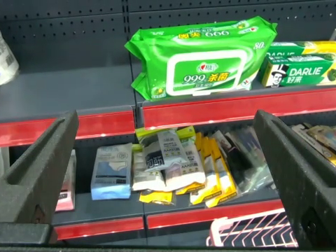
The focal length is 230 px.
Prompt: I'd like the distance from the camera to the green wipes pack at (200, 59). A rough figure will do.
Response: 323 millimetres.

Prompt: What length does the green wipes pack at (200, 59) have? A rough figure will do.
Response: 188 millimetres.

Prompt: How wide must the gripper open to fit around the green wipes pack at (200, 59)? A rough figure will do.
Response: 108 millimetres.

